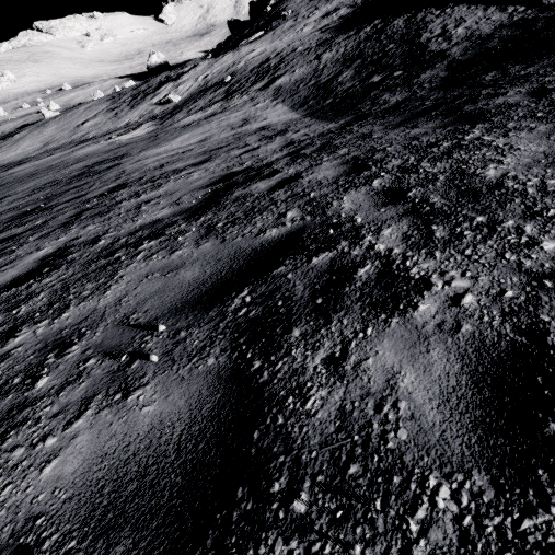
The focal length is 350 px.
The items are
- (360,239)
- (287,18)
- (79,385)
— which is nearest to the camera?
(79,385)

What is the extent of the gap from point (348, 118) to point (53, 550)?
999cm

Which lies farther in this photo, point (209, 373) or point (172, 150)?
point (172, 150)

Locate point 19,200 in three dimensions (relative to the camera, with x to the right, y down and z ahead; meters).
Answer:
(-7.13, -2.14, 10.42)

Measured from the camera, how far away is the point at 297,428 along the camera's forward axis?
1.36 metres

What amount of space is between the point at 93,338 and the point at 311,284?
153 cm

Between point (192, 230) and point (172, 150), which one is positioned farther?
point (172, 150)

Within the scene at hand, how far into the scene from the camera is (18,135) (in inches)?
1433

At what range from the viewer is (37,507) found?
1.45 metres

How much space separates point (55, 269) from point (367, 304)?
383 centimetres

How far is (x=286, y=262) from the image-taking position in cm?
265

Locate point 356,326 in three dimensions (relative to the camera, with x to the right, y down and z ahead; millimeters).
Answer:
(411, 252, 1769)

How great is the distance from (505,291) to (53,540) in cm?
212

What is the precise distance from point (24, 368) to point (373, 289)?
2.31m

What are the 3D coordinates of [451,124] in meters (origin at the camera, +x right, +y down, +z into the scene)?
(2.65, -2.33, 5.10)

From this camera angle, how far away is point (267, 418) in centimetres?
145

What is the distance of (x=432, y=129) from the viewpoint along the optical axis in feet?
17.0

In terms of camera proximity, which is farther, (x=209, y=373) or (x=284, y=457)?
(x=209, y=373)

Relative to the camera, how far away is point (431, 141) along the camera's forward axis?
452 centimetres

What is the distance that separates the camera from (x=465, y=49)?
1130 cm

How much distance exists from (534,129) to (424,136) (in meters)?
1.54

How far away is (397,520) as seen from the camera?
38.7 inches

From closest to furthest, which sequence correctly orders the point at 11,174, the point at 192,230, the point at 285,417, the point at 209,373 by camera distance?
1. the point at 285,417
2. the point at 209,373
3. the point at 192,230
4. the point at 11,174
